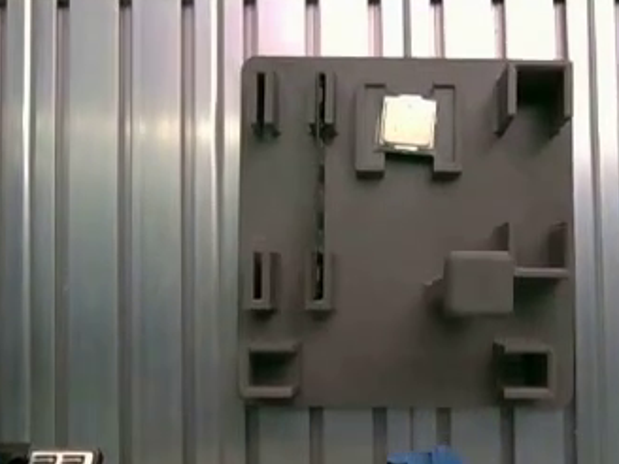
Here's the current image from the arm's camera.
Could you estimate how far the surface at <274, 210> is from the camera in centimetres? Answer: About 46.8 centimetres.
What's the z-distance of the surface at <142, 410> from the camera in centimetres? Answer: About 47.0 centimetres.
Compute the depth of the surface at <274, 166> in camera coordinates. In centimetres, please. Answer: About 47.1 centimetres.
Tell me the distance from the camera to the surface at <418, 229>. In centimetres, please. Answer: About 45.6 centimetres.
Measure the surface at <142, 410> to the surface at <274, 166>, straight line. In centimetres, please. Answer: About 17.1 centimetres.
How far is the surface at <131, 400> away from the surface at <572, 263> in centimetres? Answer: About 28.1 centimetres.
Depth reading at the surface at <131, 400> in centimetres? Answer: About 47.2 centimetres.
